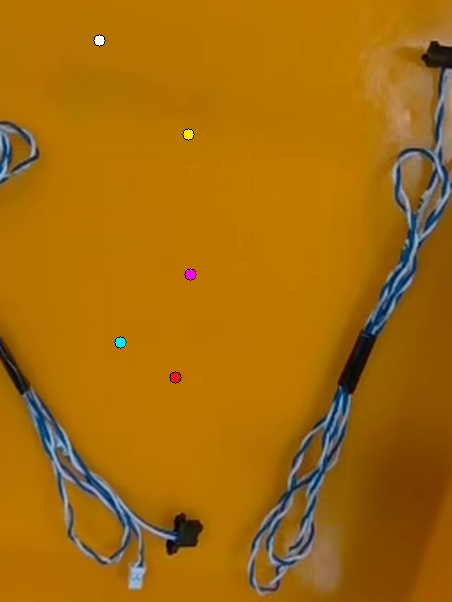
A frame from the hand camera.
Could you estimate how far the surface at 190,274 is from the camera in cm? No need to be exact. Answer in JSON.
{"answer_cm": 22}
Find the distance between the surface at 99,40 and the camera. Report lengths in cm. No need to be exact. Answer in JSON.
{"answer_cm": 19}
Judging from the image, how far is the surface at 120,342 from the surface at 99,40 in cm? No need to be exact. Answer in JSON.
{"answer_cm": 9}
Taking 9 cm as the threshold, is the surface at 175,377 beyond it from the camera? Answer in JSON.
{"answer": true}
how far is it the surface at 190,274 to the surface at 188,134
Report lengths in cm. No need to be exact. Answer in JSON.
{"answer_cm": 4}
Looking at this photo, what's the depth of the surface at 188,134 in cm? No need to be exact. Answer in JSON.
{"answer_cm": 20}
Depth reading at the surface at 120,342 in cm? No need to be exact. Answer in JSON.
{"answer_cm": 22}
